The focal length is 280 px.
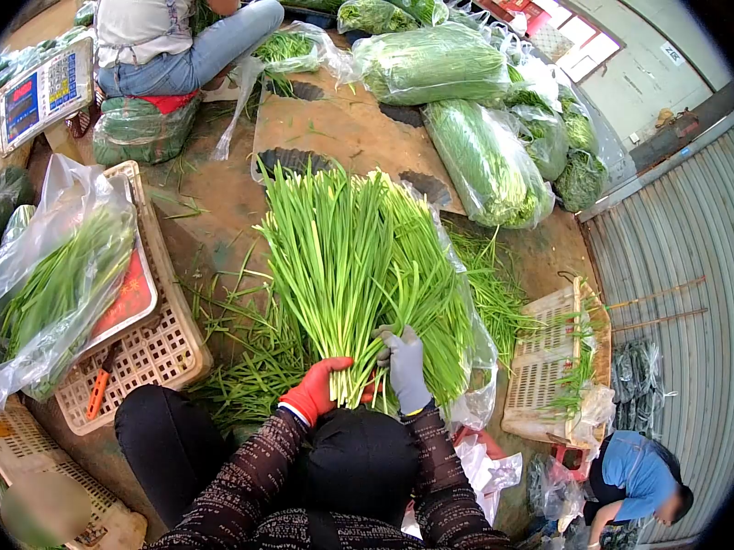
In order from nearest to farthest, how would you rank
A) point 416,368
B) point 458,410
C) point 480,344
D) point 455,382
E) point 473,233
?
point 416,368 < point 455,382 < point 458,410 < point 480,344 < point 473,233

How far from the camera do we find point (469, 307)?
78.1cm

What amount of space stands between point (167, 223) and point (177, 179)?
0.527 ft

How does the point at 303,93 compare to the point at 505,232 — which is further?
the point at 505,232

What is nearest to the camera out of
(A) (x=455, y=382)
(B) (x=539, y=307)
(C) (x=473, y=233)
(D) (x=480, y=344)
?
(A) (x=455, y=382)

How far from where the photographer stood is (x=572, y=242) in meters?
1.651

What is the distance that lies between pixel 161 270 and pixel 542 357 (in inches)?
47.38

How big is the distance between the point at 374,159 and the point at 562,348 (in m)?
0.940

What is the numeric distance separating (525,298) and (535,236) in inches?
21.14

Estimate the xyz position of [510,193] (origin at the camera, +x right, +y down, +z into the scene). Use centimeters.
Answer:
(48.4, -27.4, 83.1)

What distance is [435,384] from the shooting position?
20.85 inches

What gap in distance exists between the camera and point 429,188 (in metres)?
1.007

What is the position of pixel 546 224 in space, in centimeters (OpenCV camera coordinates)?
(117.7, -33.6, 154.5)

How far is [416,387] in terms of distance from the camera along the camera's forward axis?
39.6cm

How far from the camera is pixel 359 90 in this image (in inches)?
38.51

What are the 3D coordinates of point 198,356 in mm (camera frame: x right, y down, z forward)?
(-322, 156, 453)

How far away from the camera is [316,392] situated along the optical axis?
0.412 meters

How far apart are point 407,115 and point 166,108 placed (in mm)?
930

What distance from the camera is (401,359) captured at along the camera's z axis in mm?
417

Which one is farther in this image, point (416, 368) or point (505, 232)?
point (505, 232)

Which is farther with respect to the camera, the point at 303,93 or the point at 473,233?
the point at 473,233

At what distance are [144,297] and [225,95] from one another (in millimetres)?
910

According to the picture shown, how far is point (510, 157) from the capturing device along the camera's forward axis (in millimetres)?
923
